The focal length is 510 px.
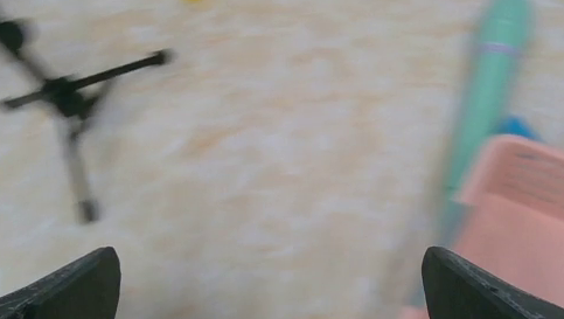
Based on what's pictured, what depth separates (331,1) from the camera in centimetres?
55.9

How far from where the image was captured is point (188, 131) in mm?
512

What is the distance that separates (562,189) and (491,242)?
2.70 inches

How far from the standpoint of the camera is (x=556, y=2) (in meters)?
0.509

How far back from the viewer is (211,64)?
0.547m

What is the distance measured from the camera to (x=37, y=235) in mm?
485

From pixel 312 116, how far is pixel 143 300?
0.232 metres

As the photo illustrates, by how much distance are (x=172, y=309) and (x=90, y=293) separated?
32.5cm

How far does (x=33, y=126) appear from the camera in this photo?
0.549 m

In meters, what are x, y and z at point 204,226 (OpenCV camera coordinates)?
(-0.070, 0.061, 0.460)

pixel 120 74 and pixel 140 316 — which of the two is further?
pixel 120 74

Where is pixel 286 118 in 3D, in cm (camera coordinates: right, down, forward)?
(0.5, -4.0, 49.9)

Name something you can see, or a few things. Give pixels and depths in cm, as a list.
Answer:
- basket [536,265]: 39.3 cm
- teal pen [487,90]: 43.5 cm

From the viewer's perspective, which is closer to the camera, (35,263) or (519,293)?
(519,293)

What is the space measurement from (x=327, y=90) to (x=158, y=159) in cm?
18.1

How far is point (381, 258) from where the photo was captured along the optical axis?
0.418 m

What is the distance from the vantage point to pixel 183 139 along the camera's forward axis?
50.8 cm

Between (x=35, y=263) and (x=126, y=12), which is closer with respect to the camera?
(x=35, y=263)
